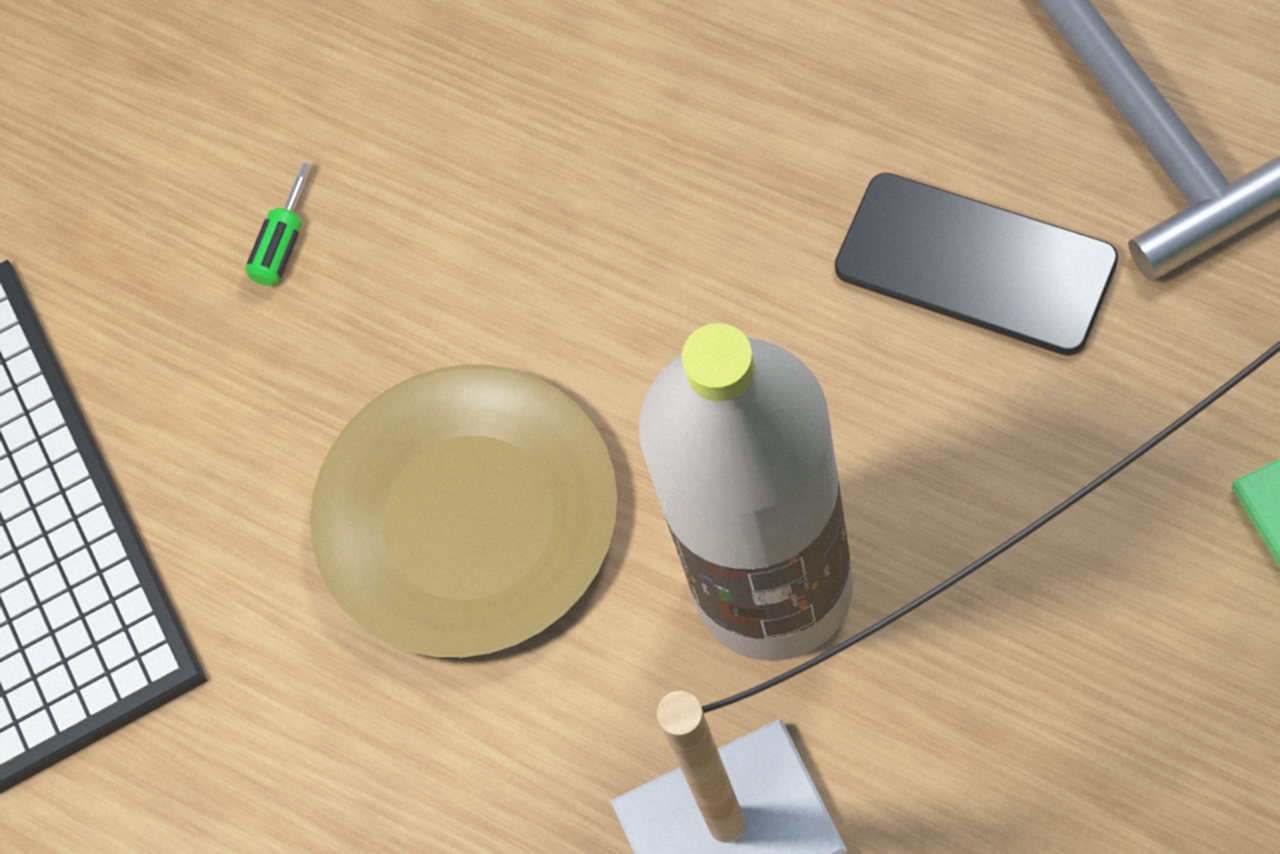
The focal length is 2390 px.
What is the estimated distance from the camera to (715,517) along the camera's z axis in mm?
1091

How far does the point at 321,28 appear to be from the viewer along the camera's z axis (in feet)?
4.885

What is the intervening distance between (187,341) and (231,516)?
0.117 meters

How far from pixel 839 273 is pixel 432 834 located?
1.283 ft

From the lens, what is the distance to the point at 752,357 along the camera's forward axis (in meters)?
1.032

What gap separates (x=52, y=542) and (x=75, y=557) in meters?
0.017

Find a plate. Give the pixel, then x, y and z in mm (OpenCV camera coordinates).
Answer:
(463, 510), at (-100, 47, 1349)

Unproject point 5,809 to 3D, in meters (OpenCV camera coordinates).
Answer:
(-0.351, 0.212, 1.322)

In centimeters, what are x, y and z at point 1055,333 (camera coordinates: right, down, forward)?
(23.3, -5.2, 133.9)

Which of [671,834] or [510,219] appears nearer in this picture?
[671,834]

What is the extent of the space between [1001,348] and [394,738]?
403 mm

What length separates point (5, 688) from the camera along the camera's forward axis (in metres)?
1.331

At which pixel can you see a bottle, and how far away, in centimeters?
[750,492], 107.6 centimeters

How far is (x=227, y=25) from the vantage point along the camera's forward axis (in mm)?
1499

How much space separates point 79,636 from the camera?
1.337 m

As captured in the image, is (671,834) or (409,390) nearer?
(671,834)

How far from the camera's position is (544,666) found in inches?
51.67

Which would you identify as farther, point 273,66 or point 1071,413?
point 273,66

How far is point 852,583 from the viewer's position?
130.1 cm
